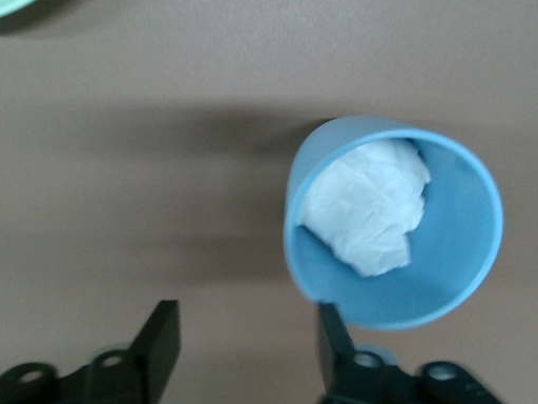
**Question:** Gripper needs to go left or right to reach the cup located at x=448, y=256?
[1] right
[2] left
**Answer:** 1

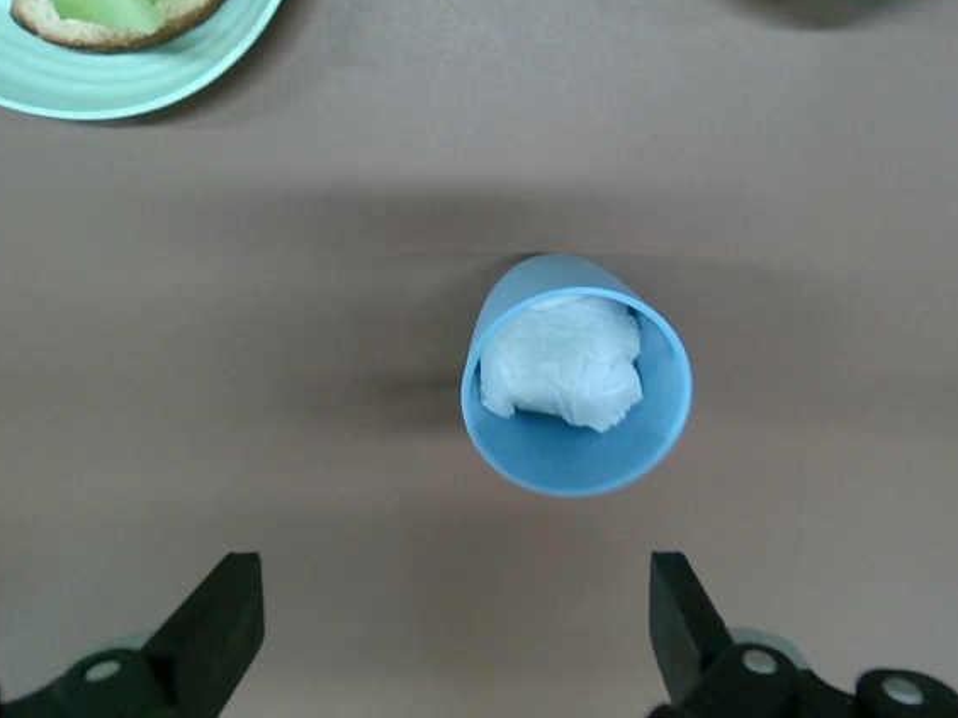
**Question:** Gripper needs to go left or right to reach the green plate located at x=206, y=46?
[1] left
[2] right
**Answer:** 1

